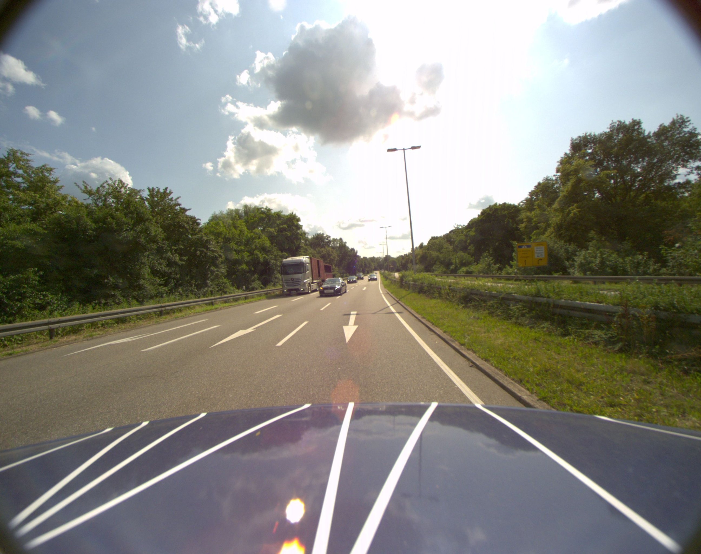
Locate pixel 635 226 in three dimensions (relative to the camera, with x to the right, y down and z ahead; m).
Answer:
(26.93, -5.03, 23.33)

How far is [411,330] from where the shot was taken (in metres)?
7.17

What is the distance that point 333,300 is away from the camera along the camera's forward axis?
663 inches

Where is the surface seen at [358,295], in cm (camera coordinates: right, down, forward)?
(55, 129, 1965)

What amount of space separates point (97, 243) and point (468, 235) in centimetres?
8079

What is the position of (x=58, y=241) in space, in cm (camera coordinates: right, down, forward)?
(-1332, -172, 1117)

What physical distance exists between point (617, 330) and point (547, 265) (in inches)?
929

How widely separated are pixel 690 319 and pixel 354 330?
6.15m

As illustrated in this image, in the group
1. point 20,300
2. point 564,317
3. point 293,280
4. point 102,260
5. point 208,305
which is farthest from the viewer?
point 293,280

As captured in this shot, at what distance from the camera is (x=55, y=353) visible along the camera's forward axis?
697 centimetres

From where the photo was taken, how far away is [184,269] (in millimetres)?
18438

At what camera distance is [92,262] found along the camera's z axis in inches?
505

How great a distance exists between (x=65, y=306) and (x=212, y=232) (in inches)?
724

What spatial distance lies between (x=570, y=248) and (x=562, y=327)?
75.6ft

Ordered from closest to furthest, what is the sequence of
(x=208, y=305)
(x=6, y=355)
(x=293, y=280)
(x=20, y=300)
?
(x=6, y=355) → (x=20, y=300) → (x=208, y=305) → (x=293, y=280)

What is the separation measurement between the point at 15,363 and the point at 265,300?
15109mm

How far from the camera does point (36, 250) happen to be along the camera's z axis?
32.6ft

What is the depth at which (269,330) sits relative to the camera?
8.04m

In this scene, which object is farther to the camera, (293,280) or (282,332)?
(293,280)

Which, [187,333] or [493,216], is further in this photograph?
[493,216]

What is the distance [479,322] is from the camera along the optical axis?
685 centimetres

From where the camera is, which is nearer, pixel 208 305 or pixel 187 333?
pixel 187 333

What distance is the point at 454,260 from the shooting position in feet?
178
